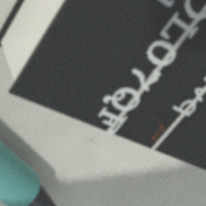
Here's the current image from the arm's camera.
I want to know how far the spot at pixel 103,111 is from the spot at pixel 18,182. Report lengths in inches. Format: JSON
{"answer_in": 2.0}
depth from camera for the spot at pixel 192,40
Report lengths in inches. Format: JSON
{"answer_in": 4.3}
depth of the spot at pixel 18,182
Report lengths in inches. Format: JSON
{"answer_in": 5.4}
